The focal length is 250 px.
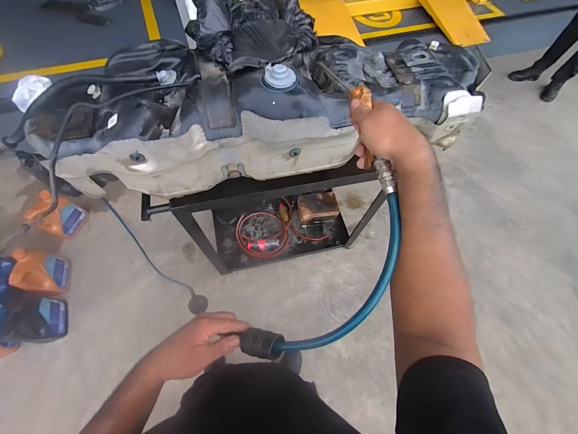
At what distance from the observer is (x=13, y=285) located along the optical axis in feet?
3.954

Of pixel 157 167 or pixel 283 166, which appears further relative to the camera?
pixel 283 166

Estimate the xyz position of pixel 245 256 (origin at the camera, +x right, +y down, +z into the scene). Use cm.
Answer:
(-26.7, 23.8, 153.2)

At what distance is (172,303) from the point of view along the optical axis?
154.6 centimetres

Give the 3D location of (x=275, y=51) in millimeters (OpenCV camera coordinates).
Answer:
(-34, -423, 643)

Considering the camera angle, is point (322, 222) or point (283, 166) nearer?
point (283, 166)

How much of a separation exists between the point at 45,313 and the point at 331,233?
1.592 m

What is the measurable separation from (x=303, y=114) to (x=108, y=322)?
1.659m

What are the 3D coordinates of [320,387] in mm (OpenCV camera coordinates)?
(175, 952, 1400)

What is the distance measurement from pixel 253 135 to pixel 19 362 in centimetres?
180.4

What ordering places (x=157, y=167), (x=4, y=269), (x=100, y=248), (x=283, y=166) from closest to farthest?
(x=157, y=167) → (x=283, y=166) → (x=4, y=269) → (x=100, y=248)

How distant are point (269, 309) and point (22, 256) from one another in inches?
51.39

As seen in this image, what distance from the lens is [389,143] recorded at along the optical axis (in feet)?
1.071

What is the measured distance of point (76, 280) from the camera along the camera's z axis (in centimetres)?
152.3

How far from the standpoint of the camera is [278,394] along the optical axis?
1.869ft

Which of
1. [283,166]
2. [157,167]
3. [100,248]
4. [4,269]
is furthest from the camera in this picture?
[100,248]

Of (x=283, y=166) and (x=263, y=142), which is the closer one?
(x=263, y=142)

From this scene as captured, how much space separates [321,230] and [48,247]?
1.644 meters

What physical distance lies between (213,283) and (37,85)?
3.888ft

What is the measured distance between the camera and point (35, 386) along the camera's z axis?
1298mm

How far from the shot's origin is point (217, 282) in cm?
153.2

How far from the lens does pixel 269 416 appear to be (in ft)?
1.818

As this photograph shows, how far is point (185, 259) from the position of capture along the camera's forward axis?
160.2 cm
